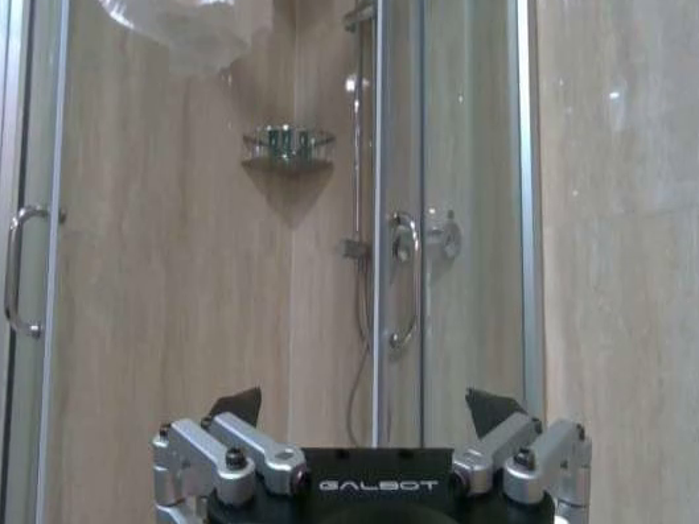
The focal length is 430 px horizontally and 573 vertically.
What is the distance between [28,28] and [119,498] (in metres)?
0.867

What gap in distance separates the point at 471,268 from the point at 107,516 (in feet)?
3.286

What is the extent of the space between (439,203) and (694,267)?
53.2cm

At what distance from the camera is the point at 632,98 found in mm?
809

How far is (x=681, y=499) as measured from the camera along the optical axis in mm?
722

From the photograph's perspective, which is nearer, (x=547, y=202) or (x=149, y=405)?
(x=547, y=202)

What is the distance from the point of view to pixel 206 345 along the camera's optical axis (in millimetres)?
1272

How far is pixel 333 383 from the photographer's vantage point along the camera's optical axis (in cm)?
130.8

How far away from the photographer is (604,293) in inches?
32.15

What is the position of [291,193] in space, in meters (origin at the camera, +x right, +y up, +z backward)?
(-0.199, 0.181, -1.515)

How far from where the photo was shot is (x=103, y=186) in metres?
1.106

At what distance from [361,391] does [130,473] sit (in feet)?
2.052

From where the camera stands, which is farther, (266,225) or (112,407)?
(266,225)

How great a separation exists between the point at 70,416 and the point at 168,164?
550 mm

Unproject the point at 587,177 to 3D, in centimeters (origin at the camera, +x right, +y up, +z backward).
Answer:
(46.6, 12.4, -84.9)

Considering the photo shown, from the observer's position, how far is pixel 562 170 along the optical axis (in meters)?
0.880

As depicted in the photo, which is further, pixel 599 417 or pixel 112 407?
pixel 112 407

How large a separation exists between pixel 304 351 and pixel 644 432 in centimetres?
92.3

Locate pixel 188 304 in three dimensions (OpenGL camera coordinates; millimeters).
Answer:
(-462, -91, -1245)

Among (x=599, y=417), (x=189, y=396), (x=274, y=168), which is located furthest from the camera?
(x=274, y=168)

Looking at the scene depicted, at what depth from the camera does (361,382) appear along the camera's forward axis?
123.8 cm

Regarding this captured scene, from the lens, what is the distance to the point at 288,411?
1433 millimetres

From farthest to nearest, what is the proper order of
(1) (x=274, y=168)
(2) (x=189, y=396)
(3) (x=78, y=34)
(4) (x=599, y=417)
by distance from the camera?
(1) (x=274, y=168), (2) (x=189, y=396), (3) (x=78, y=34), (4) (x=599, y=417)
